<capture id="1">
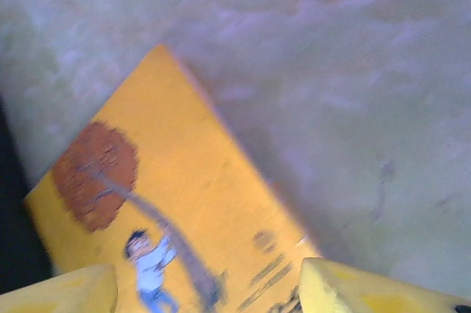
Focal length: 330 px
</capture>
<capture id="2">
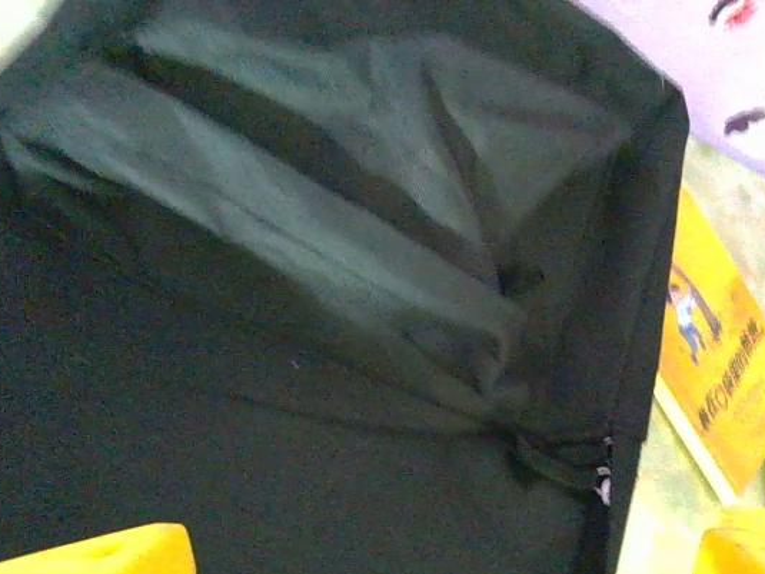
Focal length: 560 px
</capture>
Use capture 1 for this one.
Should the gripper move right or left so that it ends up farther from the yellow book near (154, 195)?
right

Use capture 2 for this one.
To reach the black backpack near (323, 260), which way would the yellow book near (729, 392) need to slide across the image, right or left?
left

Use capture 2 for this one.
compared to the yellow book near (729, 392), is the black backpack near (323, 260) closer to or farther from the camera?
closer

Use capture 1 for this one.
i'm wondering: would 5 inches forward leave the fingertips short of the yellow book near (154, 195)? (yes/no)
no

